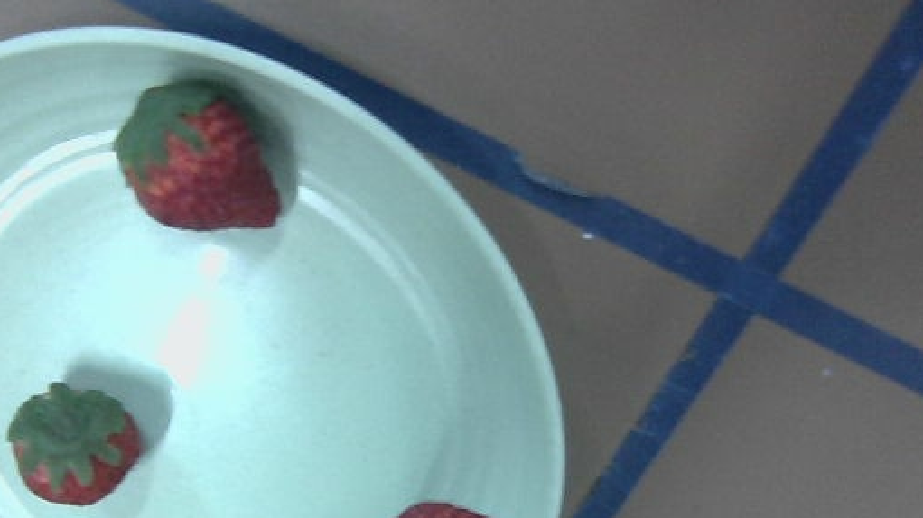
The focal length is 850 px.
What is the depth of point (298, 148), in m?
0.190
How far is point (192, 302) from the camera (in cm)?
21.8
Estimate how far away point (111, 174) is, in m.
0.204
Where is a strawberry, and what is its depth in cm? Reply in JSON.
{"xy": [186, 150], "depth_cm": 17.9}
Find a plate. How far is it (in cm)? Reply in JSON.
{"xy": [327, 370], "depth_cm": 22.0}
